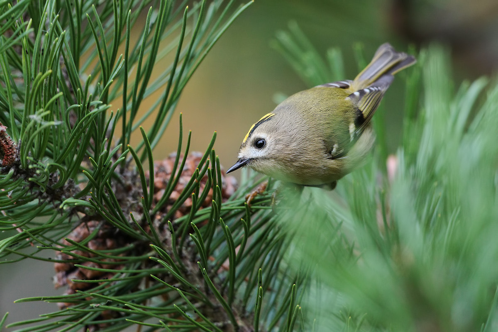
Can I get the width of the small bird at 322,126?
The small bird at 322,126 measures 4.0 centimetres across.
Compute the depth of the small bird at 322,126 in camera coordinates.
In this image, the depth of the small bird at 322,126 is roughly 29.2 centimetres.
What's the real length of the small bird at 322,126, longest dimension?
The actual length of the small bird at 322,126 is close to 9.2 centimetres.
